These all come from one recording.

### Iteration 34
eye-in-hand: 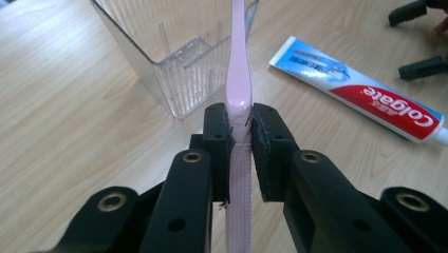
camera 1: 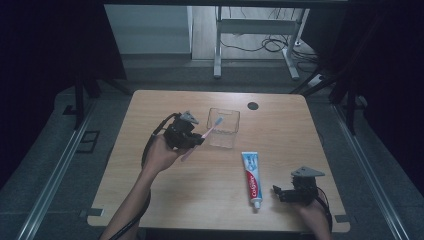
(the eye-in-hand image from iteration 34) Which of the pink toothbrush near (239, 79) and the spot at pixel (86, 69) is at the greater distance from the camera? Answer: the spot at pixel (86, 69)
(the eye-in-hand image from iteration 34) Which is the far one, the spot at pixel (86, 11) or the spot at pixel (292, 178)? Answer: the spot at pixel (86, 11)

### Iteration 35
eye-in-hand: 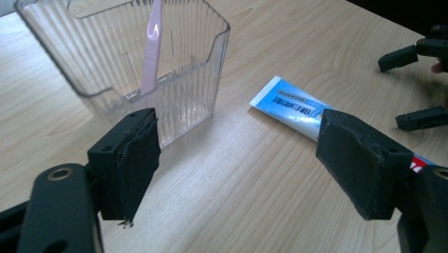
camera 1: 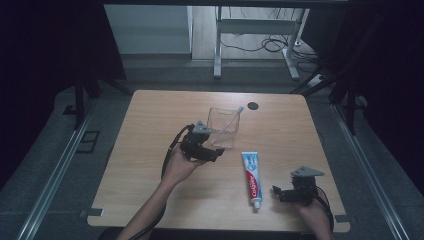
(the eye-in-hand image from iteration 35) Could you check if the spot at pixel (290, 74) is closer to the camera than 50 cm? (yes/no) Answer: yes
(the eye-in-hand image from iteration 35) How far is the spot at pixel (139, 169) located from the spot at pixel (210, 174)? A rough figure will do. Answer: 14 cm
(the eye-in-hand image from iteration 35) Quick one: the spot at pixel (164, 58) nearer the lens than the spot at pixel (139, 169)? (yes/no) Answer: no
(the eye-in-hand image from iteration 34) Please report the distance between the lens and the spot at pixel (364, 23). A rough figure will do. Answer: 33 cm
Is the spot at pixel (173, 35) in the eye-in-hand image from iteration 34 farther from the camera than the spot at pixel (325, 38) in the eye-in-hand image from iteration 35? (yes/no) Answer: no
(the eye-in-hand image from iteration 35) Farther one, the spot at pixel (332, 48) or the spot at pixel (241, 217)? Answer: the spot at pixel (332, 48)
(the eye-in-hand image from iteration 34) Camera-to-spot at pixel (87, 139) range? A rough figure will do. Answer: 25 cm
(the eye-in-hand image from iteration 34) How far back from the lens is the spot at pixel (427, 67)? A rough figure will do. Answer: 27 cm
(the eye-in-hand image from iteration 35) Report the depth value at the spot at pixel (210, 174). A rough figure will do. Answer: 22 cm
